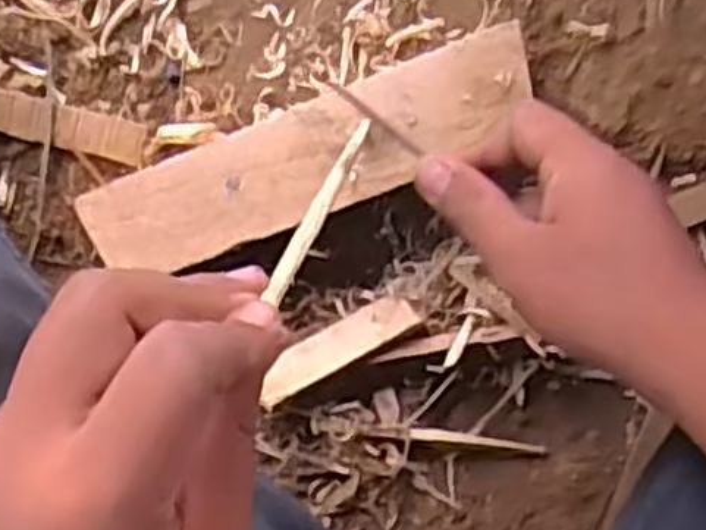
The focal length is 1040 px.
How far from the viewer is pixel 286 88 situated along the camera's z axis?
54.3 centimetres

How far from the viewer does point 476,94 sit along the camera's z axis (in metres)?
0.515

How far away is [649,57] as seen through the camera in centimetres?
55.1

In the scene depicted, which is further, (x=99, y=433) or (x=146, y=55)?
(x=146, y=55)

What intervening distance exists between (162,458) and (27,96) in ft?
1.102

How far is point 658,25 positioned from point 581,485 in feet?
0.798

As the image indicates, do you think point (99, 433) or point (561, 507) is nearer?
point (99, 433)

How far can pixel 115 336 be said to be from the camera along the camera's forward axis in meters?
0.266

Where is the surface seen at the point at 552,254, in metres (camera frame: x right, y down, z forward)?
(0.072, -0.004, 0.380)

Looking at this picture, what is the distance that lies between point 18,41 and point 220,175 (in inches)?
5.16

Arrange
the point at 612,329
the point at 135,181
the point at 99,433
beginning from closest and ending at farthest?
the point at 99,433 → the point at 612,329 → the point at 135,181

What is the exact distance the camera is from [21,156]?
0.537 m

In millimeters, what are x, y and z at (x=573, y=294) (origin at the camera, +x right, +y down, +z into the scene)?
(77, 10, 369)

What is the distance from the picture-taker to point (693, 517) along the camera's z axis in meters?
0.371

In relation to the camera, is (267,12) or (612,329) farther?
(267,12)

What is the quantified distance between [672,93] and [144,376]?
0.394 m

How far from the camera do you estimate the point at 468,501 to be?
0.553 m

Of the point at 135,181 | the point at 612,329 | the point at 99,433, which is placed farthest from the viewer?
the point at 135,181

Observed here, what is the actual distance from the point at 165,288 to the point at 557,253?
16.0 centimetres

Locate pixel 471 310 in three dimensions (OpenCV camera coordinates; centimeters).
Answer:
(6.1, 2.3, 53.7)

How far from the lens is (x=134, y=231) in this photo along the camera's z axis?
0.507 metres

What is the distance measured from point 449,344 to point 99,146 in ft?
0.678

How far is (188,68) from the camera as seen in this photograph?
0.539 metres
